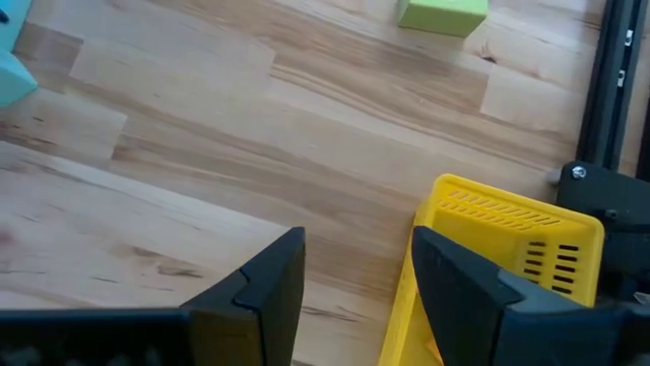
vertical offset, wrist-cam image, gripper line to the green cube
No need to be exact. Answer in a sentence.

For the arm to point straight at the green cube, its up/down shift in the gripper's own frame is 88 mm up.

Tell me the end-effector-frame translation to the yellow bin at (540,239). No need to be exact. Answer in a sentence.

The TCP reaches the yellow bin at (540,239) after a tool-frame translation of 144 mm to the right, 68 mm down and 116 mm forward.

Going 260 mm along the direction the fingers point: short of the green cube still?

No.

